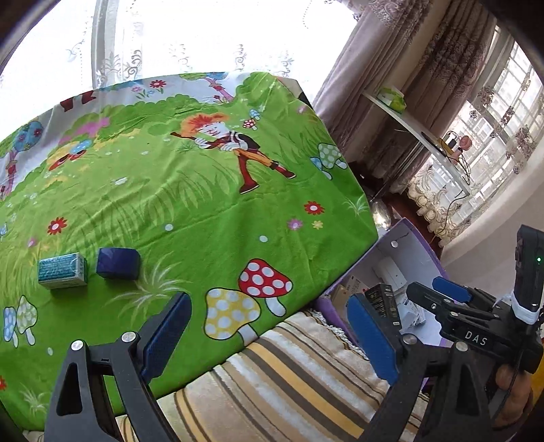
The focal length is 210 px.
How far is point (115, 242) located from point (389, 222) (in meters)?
1.59

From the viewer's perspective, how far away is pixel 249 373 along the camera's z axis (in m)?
0.15

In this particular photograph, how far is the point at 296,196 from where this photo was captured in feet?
1.09

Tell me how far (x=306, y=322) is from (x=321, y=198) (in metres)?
0.21

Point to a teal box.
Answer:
[63,270]

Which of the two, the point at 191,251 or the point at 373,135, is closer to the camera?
the point at 191,251

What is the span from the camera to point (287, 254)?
10.54 inches

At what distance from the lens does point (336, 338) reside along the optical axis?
0.19m

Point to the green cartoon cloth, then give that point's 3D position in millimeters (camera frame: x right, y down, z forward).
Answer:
(190, 204), at (-105, -41, 269)

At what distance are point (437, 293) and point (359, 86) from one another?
95.0 cm

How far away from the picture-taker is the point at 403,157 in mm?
1229

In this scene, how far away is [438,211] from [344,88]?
48.68 inches

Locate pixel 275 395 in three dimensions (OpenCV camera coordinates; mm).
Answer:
(5, 121, 124)

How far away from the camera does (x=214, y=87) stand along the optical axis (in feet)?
1.51

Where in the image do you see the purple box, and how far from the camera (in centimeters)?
(405, 238), 41.0 centimeters

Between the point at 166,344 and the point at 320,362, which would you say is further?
the point at 320,362

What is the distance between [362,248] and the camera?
0.31 metres

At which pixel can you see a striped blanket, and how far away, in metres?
(289, 367), 0.149 metres

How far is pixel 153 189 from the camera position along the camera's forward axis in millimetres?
262

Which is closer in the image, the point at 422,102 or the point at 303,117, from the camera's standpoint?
the point at 303,117

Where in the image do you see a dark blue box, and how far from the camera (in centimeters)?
[117,262], 17.6 centimeters

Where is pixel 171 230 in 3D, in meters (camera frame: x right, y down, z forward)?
(-0.119, -0.006, 0.240)
